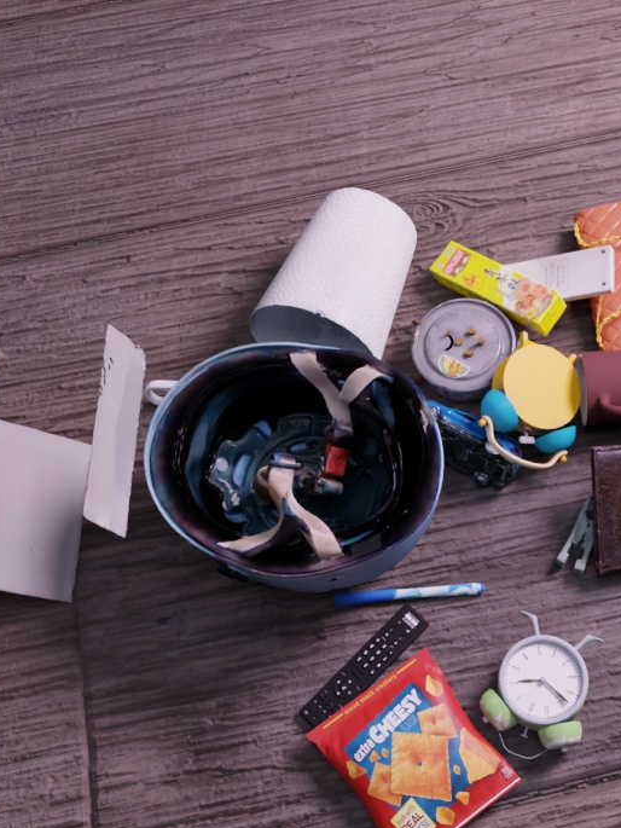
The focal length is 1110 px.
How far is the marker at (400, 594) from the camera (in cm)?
104.3
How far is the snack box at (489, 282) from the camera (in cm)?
113.4
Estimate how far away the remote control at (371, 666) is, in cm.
101.9
